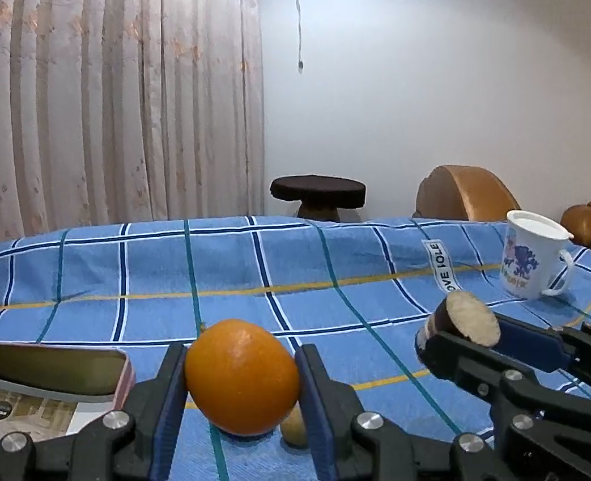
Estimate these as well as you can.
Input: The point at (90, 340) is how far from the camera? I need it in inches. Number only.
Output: 10.3
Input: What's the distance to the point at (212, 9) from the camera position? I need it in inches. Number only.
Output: 67.8
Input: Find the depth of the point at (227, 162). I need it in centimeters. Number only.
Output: 213.8
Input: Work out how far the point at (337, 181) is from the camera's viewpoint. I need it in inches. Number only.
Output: 91.5
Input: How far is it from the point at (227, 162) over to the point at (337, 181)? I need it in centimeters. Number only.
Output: 73.7
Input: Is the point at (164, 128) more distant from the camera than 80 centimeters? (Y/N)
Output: Y.
